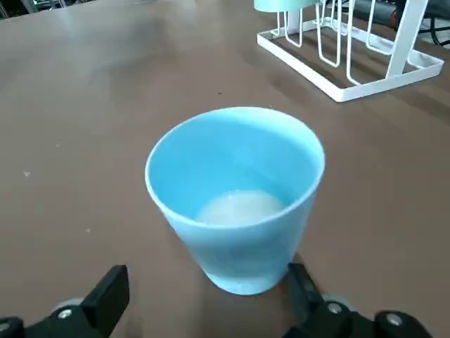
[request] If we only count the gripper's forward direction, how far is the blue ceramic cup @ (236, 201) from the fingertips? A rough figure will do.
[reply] The forward offset of the blue ceramic cup @ (236, 201) from the gripper's fingertips along the approach axis is 2 cm.
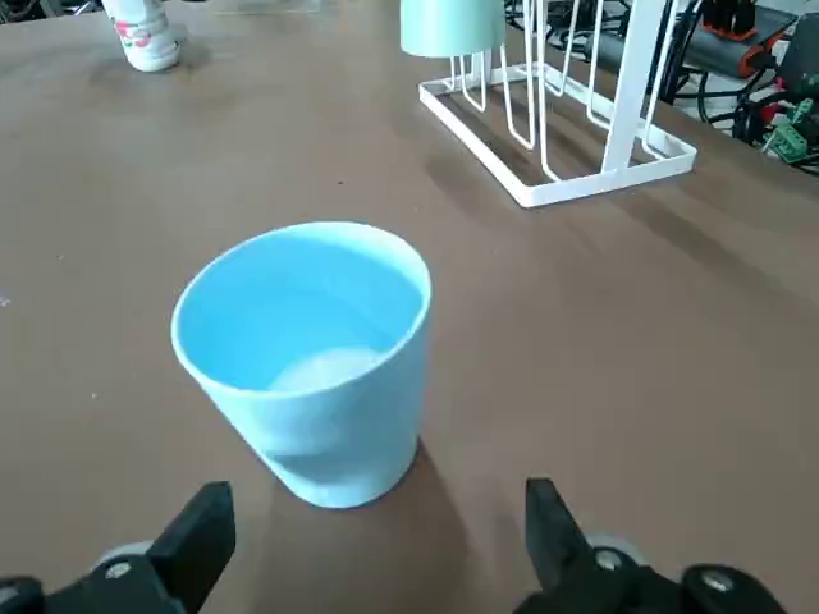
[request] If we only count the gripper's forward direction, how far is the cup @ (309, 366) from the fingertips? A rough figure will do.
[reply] The forward offset of the cup @ (309, 366) from the gripper's fingertips along the approach axis is 5 cm.
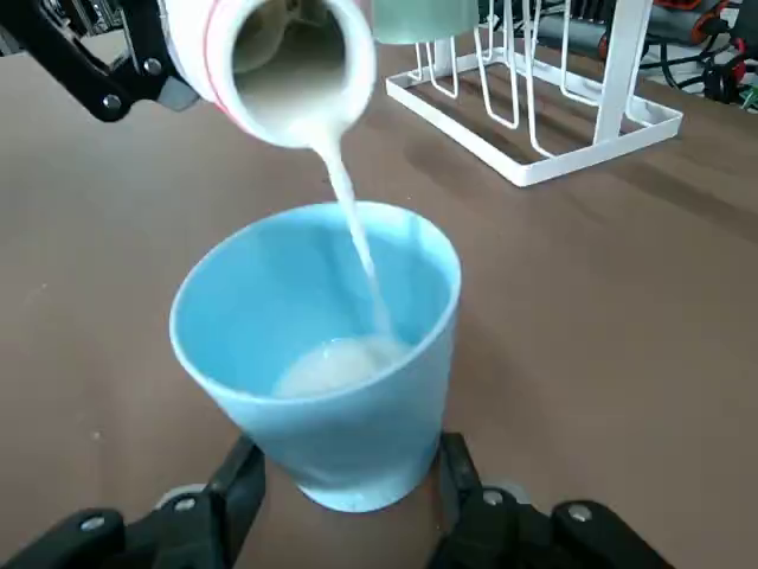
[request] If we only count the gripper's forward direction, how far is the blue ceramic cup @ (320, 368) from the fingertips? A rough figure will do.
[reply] The forward offset of the blue ceramic cup @ (320, 368) from the gripper's fingertips along the approach axis is 2 cm.
